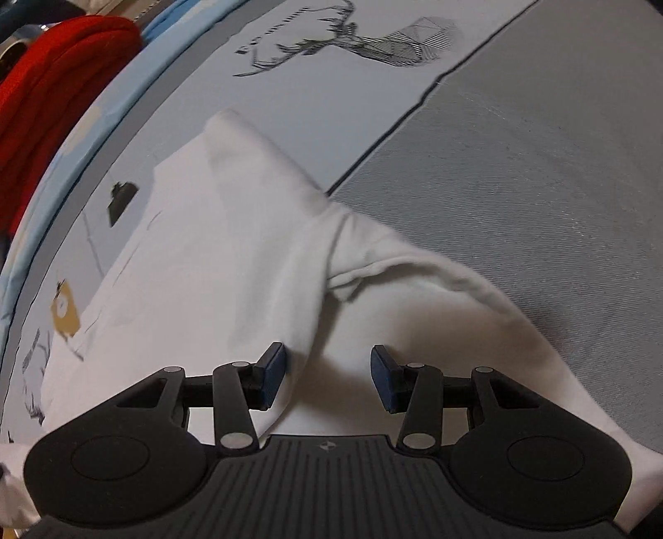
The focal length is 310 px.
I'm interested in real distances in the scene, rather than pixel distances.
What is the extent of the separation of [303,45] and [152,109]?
0.765 ft

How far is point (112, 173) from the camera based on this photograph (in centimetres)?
32.7

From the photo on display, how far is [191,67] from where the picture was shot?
0.338 meters

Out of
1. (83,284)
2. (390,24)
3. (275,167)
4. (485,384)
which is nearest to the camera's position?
(485,384)

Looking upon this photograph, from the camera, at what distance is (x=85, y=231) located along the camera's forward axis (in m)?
0.315

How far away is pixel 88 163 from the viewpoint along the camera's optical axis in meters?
0.374

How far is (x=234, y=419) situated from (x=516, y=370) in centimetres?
13.5

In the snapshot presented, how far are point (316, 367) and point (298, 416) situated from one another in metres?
0.030

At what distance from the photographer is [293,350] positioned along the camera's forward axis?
6.08 inches

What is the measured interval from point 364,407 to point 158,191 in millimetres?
279

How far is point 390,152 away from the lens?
0.667 feet

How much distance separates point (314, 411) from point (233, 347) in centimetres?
6.0

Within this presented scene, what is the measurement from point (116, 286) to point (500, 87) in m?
0.403

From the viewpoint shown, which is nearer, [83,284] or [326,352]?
[326,352]

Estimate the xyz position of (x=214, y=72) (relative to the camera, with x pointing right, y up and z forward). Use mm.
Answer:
(-145, 263, 310)

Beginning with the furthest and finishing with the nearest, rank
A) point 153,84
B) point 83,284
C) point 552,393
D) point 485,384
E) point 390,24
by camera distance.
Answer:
1. point 153,84
2. point 83,284
3. point 390,24
4. point 552,393
5. point 485,384

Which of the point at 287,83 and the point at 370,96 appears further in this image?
the point at 287,83

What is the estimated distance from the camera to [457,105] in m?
0.197

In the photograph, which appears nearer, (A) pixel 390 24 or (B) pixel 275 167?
(B) pixel 275 167

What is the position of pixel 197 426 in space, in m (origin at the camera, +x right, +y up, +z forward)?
(-0.086, -0.096, 0.173)

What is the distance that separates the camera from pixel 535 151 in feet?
0.557

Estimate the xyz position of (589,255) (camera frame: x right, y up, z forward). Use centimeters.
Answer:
(16.5, 1.5, 14.4)

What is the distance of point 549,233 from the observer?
6.15 inches
